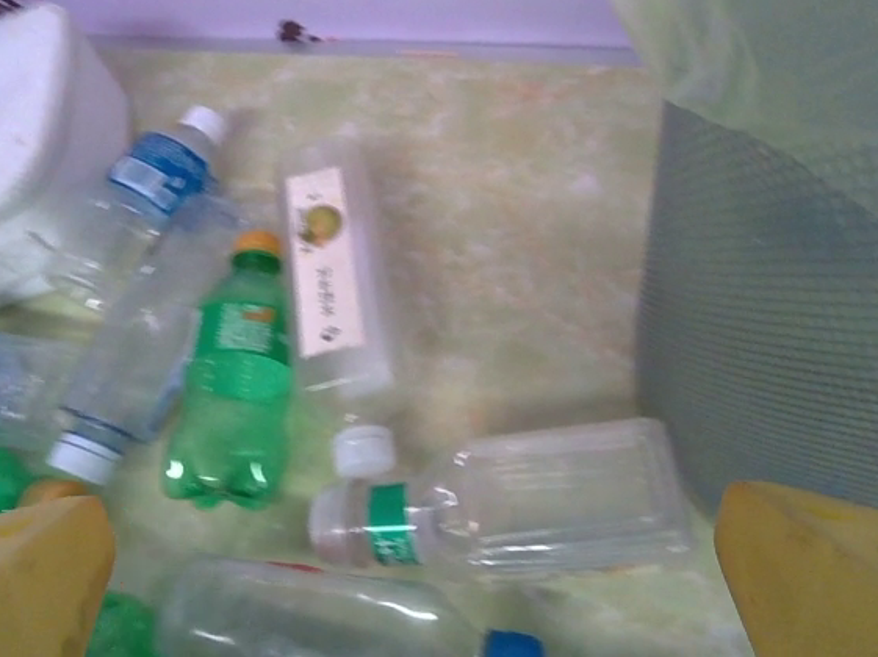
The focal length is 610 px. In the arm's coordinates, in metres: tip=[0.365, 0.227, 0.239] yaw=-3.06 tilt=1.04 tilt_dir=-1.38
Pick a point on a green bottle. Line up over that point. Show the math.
Green bottle: at (227, 452)
Spot straight below the gripper: (505, 628)
Offset right in the picture ≈ -0.123 m
Offset up in the picture ≈ 0.077 m
Picture right, in the arm's axes = (cos(yaw), sin(yaw)) = (cos(-3.06), sin(-3.06)) = (-0.997, -0.082)
Picture up, in the arm's axes = (-sin(yaw), cos(yaw)) = (0.082, -0.997)
Move = offset right × picture right + offset up × picture up = -0.123 × (-0.997, -0.082) + 0.077 × (0.082, -0.997) = (0.129, -0.067) m
New position = tip + move = (0.365, 0.227) + (0.129, -0.067) = (0.494, 0.160) m
Distance to move = √(0.129² + (-0.067)²) = 0.145 m
Lined up already (within 0.02 m)? 0.145 ≥ 0.02, so no
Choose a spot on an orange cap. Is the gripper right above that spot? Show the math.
Orange cap: at (262, 241)
Spot straight below the gripper: (505, 628)
Offset right in the picture ≈ -0.122 m
Offset up in the picture ≈ 0.210 m
Picture right, in the arm's axes = (cos(yaw), sin(yaw)) = (cos(-3.06), sin(-3.06)) = (-0.997, -0.082)
Picture up, in the arm's axes = (-sin(yaw), cos(yaw)) = (0.082, -0.997)
Move = offset right × picture right + offset up × picture up = -0.122 × (-0.997, -0.082) + 0.210 × (0.082, -0.997) = (0.139, -0.199) m
New position = tip + move = (0.365, 0.227) + (0.139, -0.199) = (0.504, 0.028) m
Distance to move = √(0.139² + (-0.199)²) = 0.243 m
Lined up (within 0.02 m)? 0.243 ≥ 0.02, so no
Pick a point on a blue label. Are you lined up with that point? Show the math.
Blue label: at (161, 168)
Spot straight below the gripper: (505, 628)
Offset right in the picture ≈ -0.193 m
Offset up in the picture ≈ 0.271 m
Picture right, in the arm's axes = (cos(yaw), sin(yaw)) = (cos(-3.06), sin(-3.06)) = (-0.997, -0.082)
Picture up, in the arm's axes = (-sin(yaw), cos(yaw)) = (0.082, -0.997)
Move = offset right × picture right + offset up × picture up = -0.193 × (-0.997, -0.082) + 0.271 × (0.082, -0.997) = (0.215, -0.254) m
New position = tip + move = (0.365, 0.227) + (0.215, -0.254) = (0.580, -0.027) m
Distance to move = √(0.215² + (-0.254)²) = 0.333 m
Lined up (within 0.02 m)? 0.333 ≥ 0.02, so no
